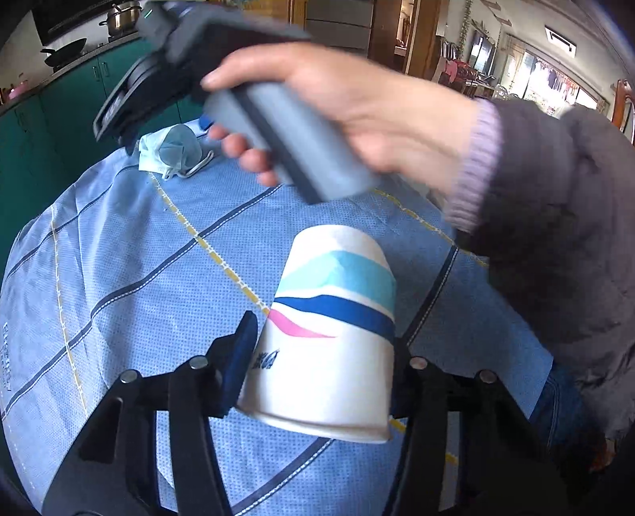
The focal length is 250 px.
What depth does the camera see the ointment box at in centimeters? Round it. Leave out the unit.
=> no ointment box in this image
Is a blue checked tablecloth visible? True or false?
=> true
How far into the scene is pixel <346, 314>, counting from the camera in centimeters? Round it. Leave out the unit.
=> 9
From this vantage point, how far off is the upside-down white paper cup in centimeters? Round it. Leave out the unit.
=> 10
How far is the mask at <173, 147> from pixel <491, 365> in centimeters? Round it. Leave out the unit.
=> 35
